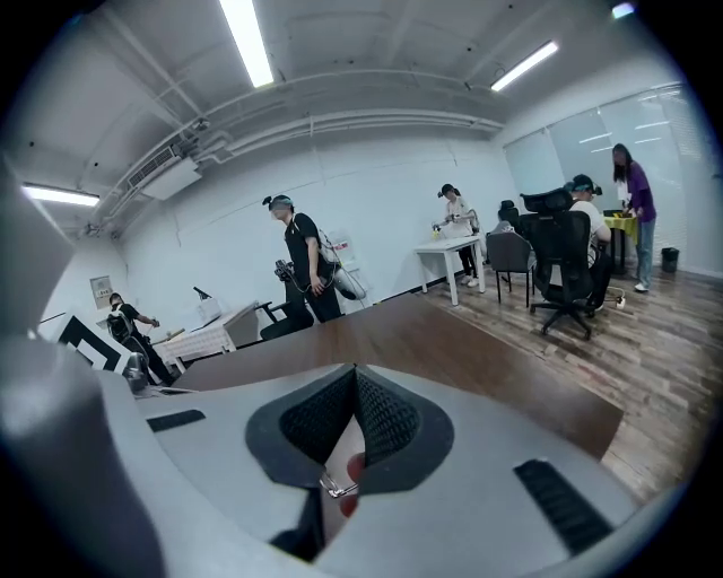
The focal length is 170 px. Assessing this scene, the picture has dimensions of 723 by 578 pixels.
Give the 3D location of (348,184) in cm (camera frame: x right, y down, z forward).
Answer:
(-13.1, -143.9, 228.7)

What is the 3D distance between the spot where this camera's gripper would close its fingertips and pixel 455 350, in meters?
0.356

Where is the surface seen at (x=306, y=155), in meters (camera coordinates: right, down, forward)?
(-0.750, -1.896, 2.129)

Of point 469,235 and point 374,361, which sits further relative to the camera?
point 469,235

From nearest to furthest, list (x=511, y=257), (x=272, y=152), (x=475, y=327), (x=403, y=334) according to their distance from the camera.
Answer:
(x=475, y=327) → (x=403, y=334) → (x=511, y=257) → (x=272, y=152)

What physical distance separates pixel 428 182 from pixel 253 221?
277.3 centimetres

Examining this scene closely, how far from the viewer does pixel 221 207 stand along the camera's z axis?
80.39 inches

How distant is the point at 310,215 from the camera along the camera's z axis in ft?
7.438

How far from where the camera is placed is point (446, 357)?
0.343 m

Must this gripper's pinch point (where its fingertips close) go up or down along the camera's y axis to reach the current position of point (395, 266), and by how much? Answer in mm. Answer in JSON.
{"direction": "up", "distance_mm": 302}

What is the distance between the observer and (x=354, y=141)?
220.0 centimetres

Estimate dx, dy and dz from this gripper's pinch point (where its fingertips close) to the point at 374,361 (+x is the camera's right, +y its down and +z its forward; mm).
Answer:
(50, 147, 307)

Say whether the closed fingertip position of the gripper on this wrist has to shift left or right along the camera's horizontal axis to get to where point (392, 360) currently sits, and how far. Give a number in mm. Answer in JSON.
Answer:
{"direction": "right", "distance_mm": 93}

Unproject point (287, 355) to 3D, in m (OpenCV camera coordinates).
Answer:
(-0.246, 0.252, 0.552)

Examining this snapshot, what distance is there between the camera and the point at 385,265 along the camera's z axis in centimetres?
251.4

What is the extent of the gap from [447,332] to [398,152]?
2.952 m

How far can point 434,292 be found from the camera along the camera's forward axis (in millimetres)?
2465

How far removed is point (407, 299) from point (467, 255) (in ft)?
7.208

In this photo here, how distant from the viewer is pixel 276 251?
89.06 inches

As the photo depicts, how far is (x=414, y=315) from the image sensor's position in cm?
57.4

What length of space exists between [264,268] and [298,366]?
2.175m

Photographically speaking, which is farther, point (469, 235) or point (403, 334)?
point (469, 235)

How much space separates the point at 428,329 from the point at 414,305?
179mm

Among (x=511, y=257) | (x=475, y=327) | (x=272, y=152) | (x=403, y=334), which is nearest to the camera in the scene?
(x=475, y=327)

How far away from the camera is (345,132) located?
215.2 cm

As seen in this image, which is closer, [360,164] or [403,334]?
[403,334]

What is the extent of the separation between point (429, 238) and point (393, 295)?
107.4 cm
